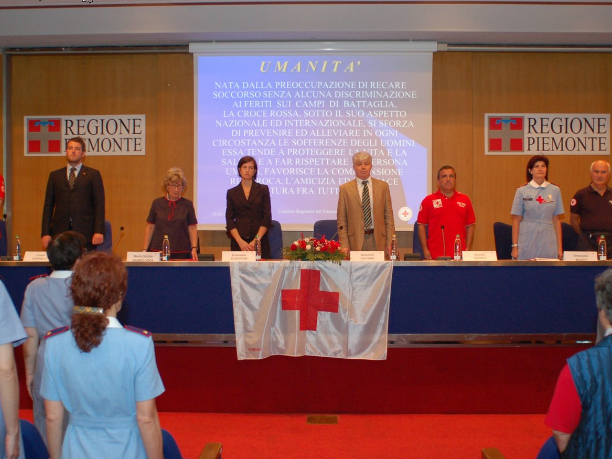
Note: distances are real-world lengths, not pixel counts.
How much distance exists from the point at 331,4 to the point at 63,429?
17.2 ft

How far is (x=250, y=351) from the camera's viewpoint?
3.63 meters

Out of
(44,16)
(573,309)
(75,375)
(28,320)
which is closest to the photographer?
(75,375)

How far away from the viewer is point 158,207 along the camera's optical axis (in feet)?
15.9

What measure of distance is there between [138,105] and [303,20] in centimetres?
212

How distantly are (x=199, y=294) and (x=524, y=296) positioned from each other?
6.87ft

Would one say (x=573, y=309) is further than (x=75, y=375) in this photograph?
Yes

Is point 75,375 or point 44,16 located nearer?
point 75,375

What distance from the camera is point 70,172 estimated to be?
14.8ft

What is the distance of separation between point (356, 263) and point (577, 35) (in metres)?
4.11

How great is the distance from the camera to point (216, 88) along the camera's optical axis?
20.6 ft

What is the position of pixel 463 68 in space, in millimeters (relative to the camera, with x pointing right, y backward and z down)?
(1753, -6447, -1789)

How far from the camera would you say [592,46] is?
6.42 meters

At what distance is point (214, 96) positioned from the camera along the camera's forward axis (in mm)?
6275

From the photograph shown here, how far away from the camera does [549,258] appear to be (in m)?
4.61

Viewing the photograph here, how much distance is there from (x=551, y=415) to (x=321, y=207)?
4.93 m

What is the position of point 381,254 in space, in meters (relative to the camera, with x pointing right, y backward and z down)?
(0.50, -3.83, 0.16)

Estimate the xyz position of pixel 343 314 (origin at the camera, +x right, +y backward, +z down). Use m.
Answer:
(0.24, -3.64, 0.54)

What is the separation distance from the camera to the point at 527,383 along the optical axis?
378 centimetres

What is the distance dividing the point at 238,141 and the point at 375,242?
7.65 feet

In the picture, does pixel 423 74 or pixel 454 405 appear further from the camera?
pixel 423 74

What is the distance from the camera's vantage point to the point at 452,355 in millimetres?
3758

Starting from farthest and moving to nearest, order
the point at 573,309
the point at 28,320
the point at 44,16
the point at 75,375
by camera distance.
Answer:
the point at 44,16, the point at 573,309, the point at 28,320, the point at 75,375
